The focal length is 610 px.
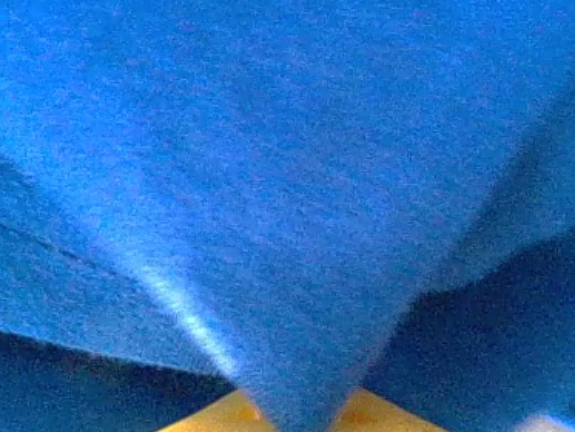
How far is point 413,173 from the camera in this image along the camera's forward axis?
80mm

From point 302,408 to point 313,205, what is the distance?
0.027 metres

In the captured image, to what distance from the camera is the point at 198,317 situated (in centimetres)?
7.7

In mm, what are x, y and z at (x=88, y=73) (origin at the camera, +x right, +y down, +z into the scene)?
(-26, -19, 79)

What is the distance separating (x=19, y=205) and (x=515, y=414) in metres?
0.085

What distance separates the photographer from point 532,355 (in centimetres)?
9.9

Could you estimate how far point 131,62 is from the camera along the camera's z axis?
79mm

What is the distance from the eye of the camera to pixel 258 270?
0.256 ft

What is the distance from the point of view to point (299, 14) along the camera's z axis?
0.081m

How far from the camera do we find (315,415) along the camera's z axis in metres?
0.080

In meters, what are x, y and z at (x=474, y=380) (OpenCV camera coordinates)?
(0.031, 0.028, 0.103)

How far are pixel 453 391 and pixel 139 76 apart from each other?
0.236 feet

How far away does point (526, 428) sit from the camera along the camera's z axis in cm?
10.9

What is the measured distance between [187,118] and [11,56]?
25 millimetres

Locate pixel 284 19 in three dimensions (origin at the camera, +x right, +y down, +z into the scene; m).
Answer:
(0.000, -0.027, 0.081)

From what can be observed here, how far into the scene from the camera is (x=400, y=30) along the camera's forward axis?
0.081 meters

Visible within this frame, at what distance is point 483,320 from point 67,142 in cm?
7.1

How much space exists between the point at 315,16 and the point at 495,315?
57 millimetres
